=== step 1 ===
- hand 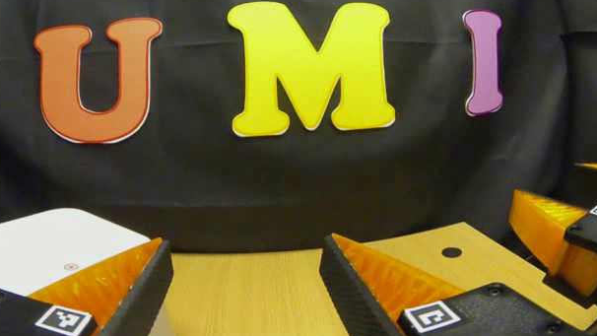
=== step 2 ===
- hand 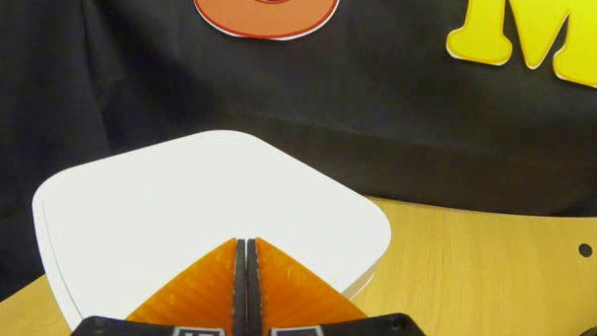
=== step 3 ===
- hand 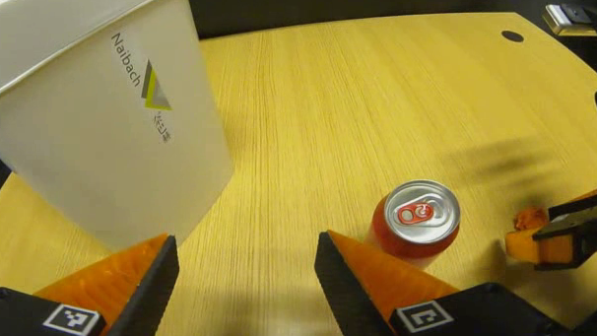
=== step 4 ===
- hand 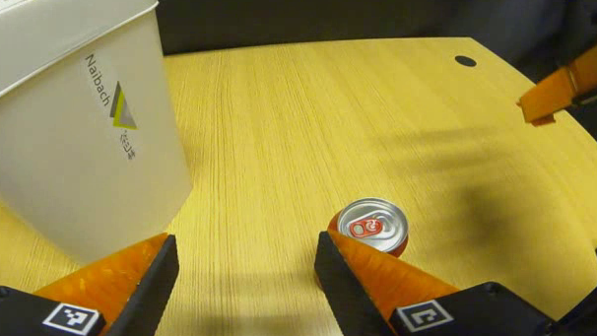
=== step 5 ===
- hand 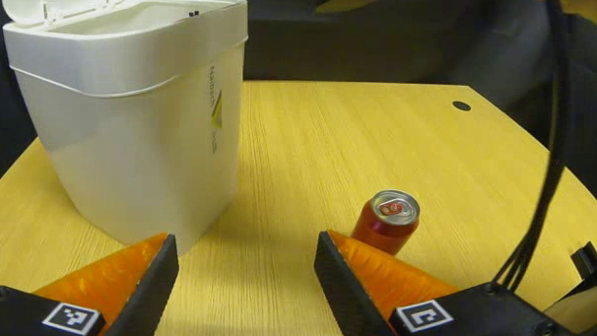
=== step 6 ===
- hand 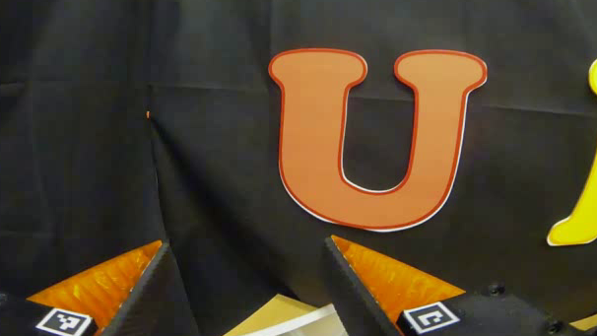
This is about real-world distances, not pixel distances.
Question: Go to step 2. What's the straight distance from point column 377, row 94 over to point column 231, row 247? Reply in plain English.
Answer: The distance is about 38.4 cm.

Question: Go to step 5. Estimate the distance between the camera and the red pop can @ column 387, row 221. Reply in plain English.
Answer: About 27.5 cm from the camera.

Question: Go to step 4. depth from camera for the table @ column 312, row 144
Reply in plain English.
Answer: Depth: 41.4 cm.

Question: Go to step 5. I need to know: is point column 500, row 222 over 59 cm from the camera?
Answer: No

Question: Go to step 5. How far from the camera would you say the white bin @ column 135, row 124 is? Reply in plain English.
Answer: Roughly 18.4 cm from the viewpoint.

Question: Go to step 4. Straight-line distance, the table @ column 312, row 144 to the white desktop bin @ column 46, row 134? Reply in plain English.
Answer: It comes to 32.3 cm.

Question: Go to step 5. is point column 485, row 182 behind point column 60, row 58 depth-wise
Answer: Yes

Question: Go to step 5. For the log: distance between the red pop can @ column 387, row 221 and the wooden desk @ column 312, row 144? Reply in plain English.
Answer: They're about 28.4 cm apart.

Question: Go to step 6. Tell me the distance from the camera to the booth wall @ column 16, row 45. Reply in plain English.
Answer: I'd estimate 34.4 cm.

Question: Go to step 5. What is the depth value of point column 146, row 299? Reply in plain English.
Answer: That's 10.0 cm.

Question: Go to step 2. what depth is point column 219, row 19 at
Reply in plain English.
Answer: Point column 219, row 19 sits about 44.8 cm away.

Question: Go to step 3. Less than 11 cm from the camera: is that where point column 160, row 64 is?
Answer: No

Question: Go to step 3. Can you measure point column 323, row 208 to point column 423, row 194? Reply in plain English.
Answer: Best guess: 13.4 cm.

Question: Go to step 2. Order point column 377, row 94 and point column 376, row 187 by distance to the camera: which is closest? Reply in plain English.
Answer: Point column 377, row 94, it seems.

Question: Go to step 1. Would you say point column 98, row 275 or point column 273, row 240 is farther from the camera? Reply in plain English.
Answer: Probably point column 273, row 240.

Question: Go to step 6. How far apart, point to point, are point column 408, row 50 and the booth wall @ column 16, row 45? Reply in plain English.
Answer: Roughly 64.0 cm.

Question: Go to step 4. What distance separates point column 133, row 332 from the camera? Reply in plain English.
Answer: It's about 8.1 cm away.

